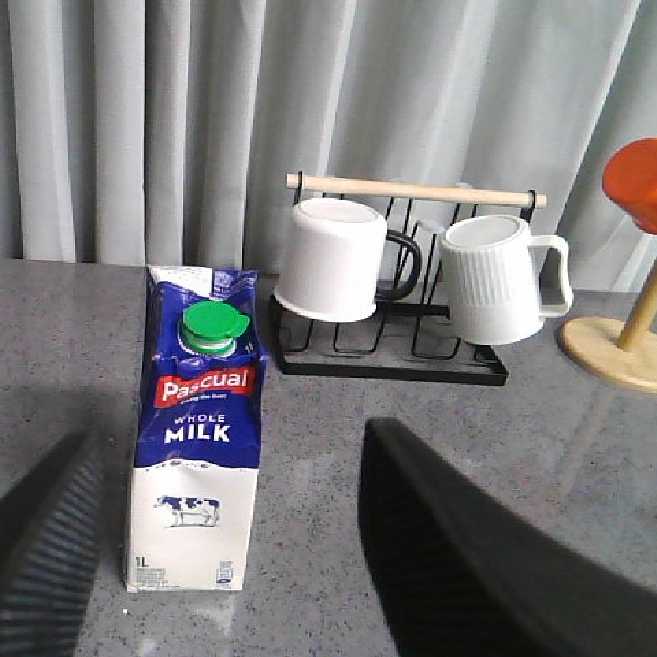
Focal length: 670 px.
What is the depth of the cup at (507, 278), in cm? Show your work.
True span: about 11.4 cm
Edge pixels: (500, 215), (514, 340)
Span in the image = sqrt((514 - 500)^2 + (340 - 215)^2) = 126 px
Depth = focal length * true span / span in the image = 670 * 11.4 / 126 = 60.6 cm
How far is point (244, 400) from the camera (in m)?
0.37
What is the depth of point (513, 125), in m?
0.75
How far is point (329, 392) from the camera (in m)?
0.63
